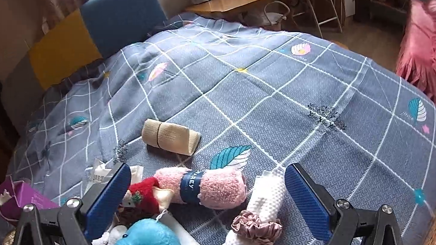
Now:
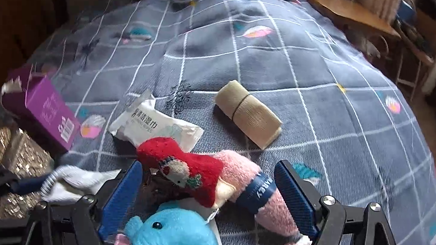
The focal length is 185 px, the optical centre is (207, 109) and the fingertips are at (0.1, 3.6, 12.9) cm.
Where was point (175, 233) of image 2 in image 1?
[134, 234]
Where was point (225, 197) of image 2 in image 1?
[166, 199]
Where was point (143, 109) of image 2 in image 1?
[97, 172]
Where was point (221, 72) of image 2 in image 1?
[140, 118]
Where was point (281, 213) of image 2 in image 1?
[214, 190]
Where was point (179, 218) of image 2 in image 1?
[136, 224]
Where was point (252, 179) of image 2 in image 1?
[181, 178]
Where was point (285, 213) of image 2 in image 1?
[218, 189]
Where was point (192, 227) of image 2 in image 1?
[144, 226]
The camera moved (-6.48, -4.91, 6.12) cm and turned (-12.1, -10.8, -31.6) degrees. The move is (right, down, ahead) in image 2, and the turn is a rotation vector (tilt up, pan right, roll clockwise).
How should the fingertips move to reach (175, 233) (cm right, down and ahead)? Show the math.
Same point in image 1: (134, 234)
Lens distortion: significant, but it mostly cancels in the depth
Without the rotation = (134, 234) rotated by (12.1, 10.8, 31.6) degrees = (139, 141)
Shift in y = 141 - 233 = -92 px
Pixels from centre = 141 - 109 = 32 px
Depth = (focal length * move down - pixels from centre * move ahead) / shift = (185 * (-4.91) - 32 * 6.12) / (-92) = (-908.35 - 195.84) / (-92) = -1104.19 / (-92) = 12.0 cm
Right of the camera ~ -2.5 cm
Down from the camera ~ 9.8 cm
Offset = (right, down, depth) - fingertips = (-2.5, 9.8, 12.0) - (0.1, 3.6, 12.9) = (-2.6, 6.2, -0.9) cm
Between the fingers? no
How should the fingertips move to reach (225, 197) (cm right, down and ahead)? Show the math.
Same point in image 1: (166, 199)
Lens distortion: significant, but it mostly cancels in the depth
Without the rotation = (166, 199) rotated by (12.1, 10.8, 31.6) degrees = (175, 132)
Shift in y = 132 - 197 = -65 px
Pixels from centre = 132 - 109 = 23 px
Depth = (focal length * move down - pixels from centre * move ahead) / shift = (185 * (-4.91) - 23 * 6.12) / (-65) = (-908.35 - 140.76) / (-65) = -1049.11 / (-65) = 16.1 cm
Right of the camera ~ 1.7 cm
Down from the camera ~ 8.4 cm
Offset = (right, down, depth) - fingertips = (1.7, 8.4, 16.1) - (0.1, 3.6, 12.9) = (1.6, 4.8, 3.2) cm
Between the fingers? no
